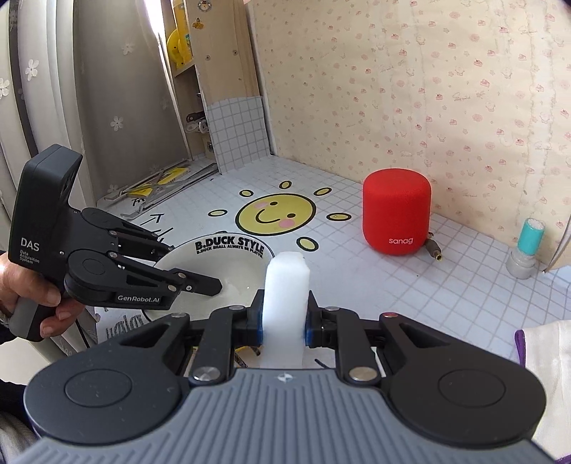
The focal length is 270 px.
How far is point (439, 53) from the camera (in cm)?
21.8
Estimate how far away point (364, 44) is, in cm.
28.9
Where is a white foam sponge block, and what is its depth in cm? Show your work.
Pixel: (286, 293)
Edge pixels: (263, 308), (306, 312)
Apparent span = √((306 − 263)² + (312 − 308)²) = 43 px
Physical span ≈ 1.7 cm
Depth = focal length × physical span / apparent span = 270 × 1.7 / 43 = 10.7 cm
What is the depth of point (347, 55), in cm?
32.2
